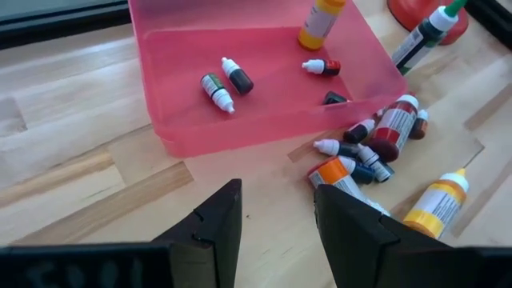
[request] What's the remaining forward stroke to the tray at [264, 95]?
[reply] 206 millimeters ahead.
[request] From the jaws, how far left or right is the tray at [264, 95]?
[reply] Looks like 4 millimeters left.
